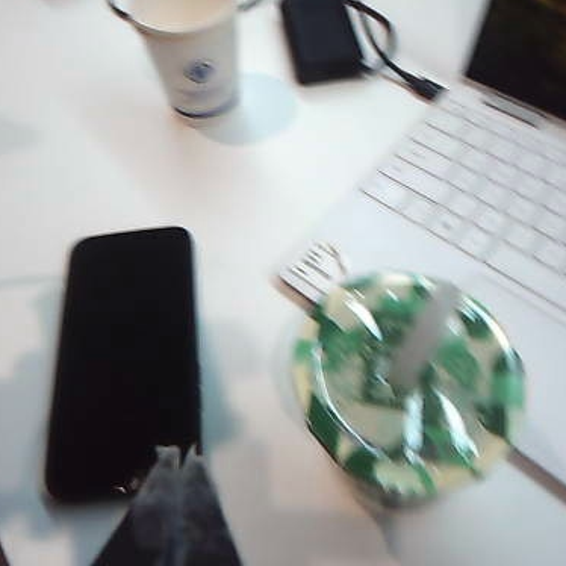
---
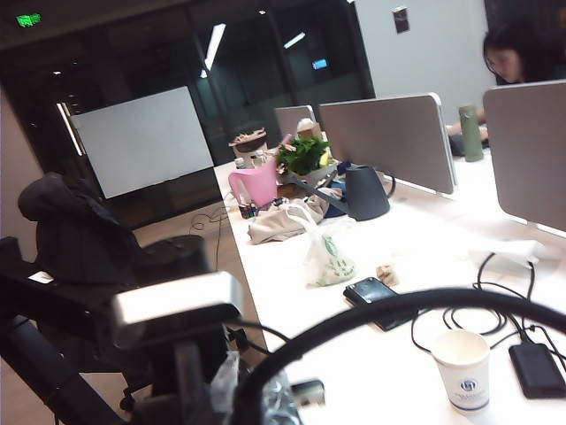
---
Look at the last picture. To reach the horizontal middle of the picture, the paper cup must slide left.
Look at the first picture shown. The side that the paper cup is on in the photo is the left.
